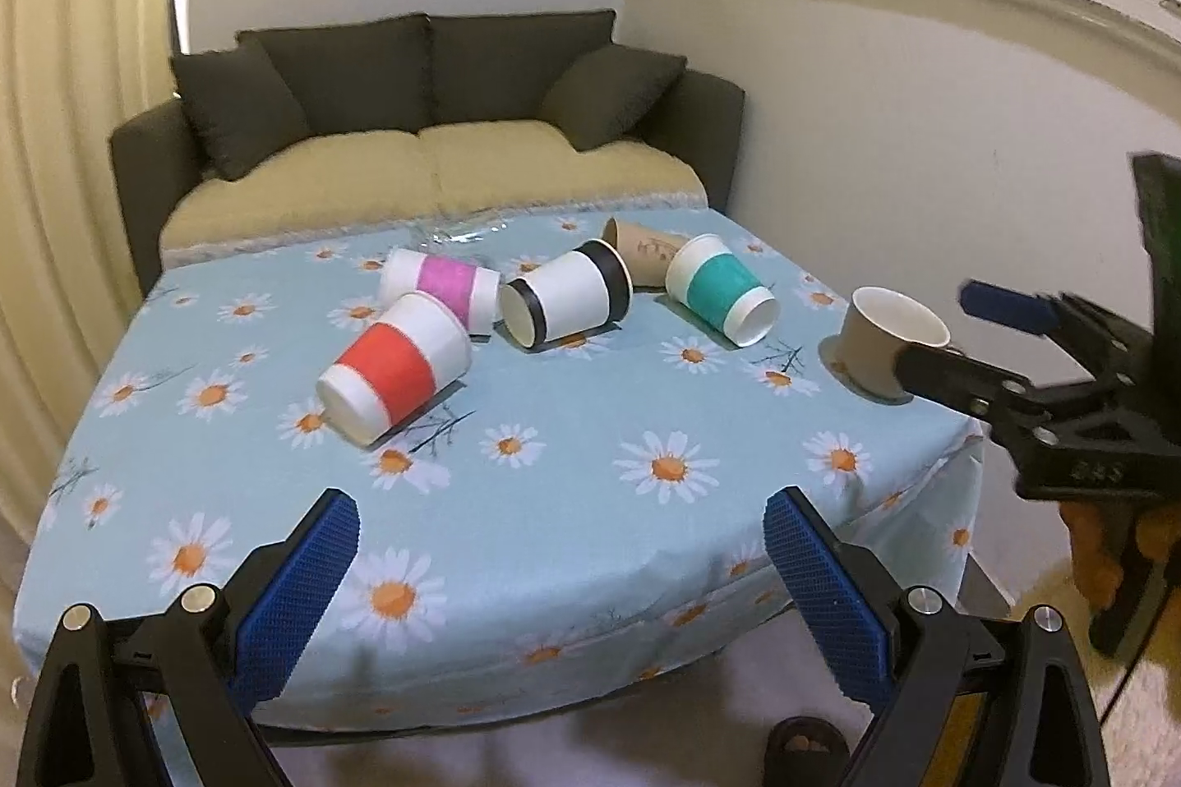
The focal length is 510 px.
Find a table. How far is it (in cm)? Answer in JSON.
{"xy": [528, 542], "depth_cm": 26.5}
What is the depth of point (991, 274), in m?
0.55
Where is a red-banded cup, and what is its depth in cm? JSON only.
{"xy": [397, 366], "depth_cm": 30.2}
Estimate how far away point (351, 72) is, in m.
1.09
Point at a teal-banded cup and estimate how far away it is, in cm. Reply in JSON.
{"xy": [719, 289], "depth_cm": 42.3}
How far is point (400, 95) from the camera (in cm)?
119.3
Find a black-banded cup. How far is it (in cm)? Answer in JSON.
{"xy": [565, 294], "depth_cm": 39.5}
